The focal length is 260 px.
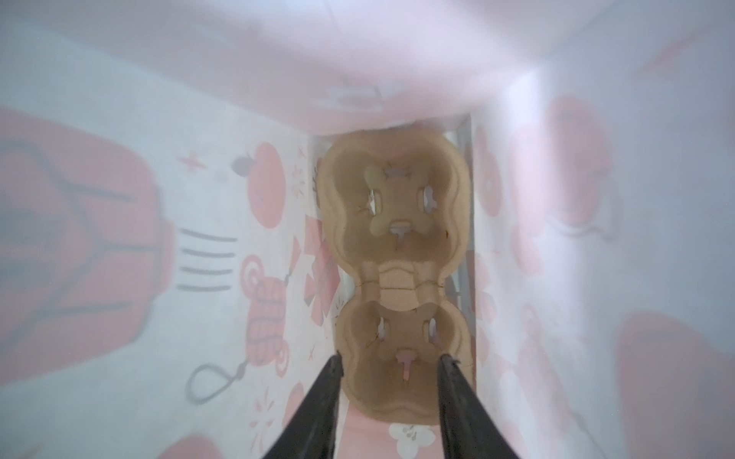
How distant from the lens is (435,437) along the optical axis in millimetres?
61

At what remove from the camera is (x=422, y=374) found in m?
0.155

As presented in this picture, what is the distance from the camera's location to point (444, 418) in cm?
6.5

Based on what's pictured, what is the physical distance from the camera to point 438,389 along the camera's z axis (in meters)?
0.077

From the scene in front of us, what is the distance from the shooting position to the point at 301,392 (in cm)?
13.6

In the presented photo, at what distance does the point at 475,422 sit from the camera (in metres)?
0.061

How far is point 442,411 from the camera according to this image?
0.221ft

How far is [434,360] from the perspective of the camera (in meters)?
0.158
